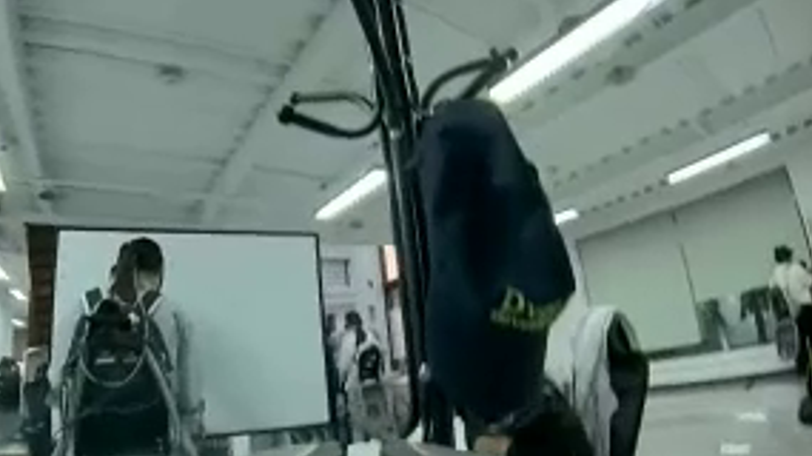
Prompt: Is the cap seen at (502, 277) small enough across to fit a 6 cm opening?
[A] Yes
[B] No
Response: [B]

